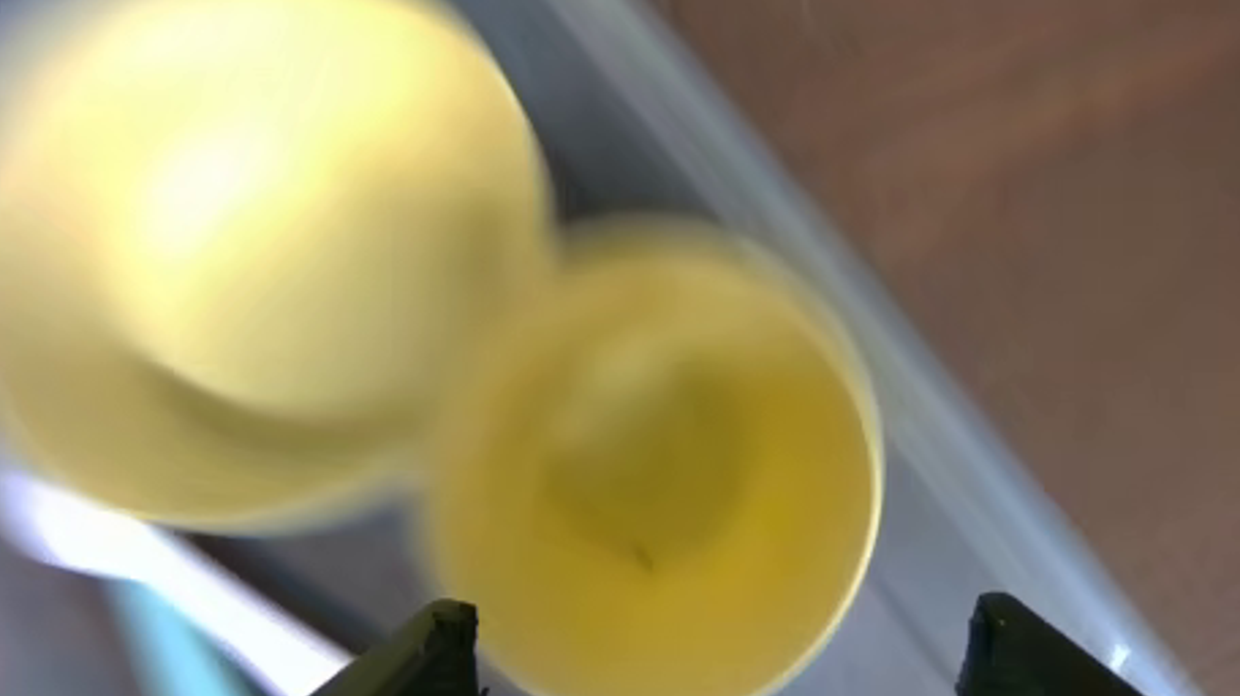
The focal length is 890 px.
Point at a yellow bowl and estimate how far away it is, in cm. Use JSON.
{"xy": [656, 493], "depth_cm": 22.4}
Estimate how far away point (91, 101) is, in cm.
20.0
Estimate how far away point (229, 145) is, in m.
0.215
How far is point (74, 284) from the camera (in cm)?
19.9
